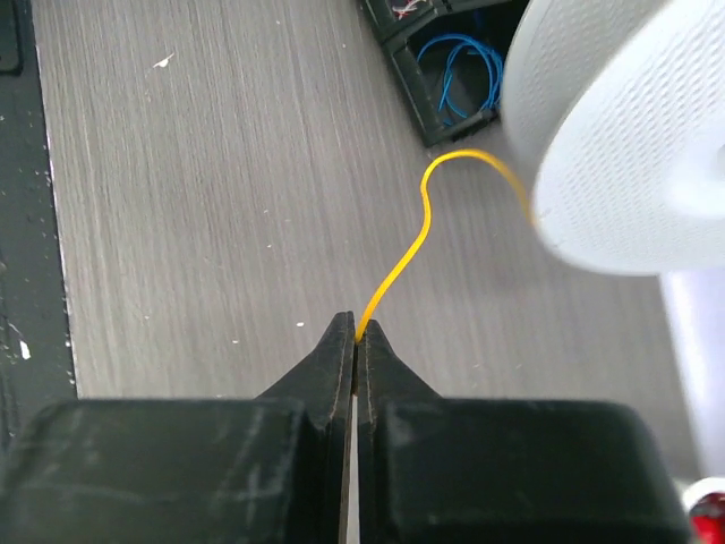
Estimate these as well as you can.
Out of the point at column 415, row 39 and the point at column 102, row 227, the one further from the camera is the point at column 415, row 39.
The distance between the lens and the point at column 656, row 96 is 148 mm.
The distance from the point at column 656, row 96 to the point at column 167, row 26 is 431 mm.
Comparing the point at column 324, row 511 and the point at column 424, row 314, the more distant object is the point at column 424, row 314.
